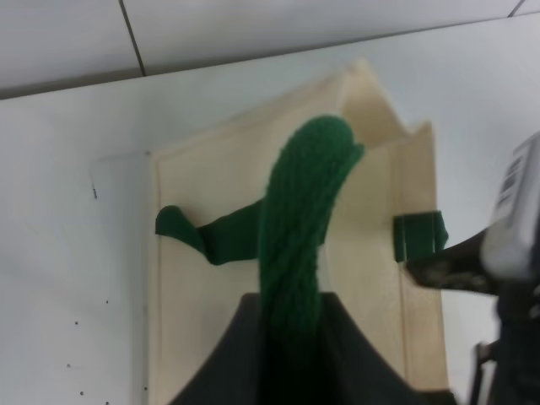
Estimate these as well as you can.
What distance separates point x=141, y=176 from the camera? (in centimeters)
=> The camera is 51.3 centimeters from point x=141, y=176.
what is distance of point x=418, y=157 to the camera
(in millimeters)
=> It's about 516 millimeters away.
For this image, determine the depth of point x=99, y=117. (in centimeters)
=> Maybe 52.8 centimeters.
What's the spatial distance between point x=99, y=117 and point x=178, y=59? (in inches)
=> The distance is about 4.4 inches.
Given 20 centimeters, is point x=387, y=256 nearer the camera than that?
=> No
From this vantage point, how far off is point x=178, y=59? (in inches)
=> Its depth is about 22.6 inches.
